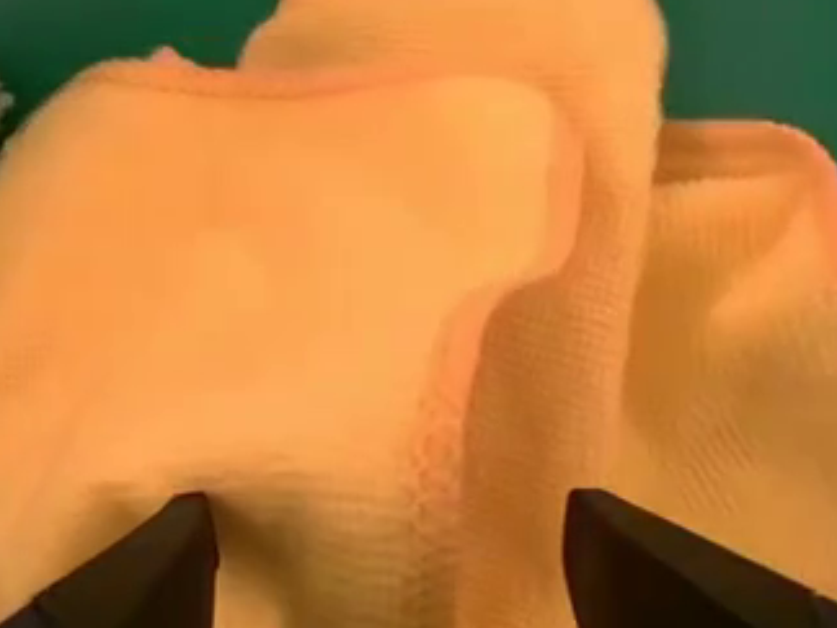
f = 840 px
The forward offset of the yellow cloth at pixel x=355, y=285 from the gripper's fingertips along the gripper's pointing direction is 3.5 cm.
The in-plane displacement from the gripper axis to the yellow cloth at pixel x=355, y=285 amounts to 0.3 cm left and 2.6 cm up.
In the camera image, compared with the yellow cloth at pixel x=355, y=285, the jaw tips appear lower.
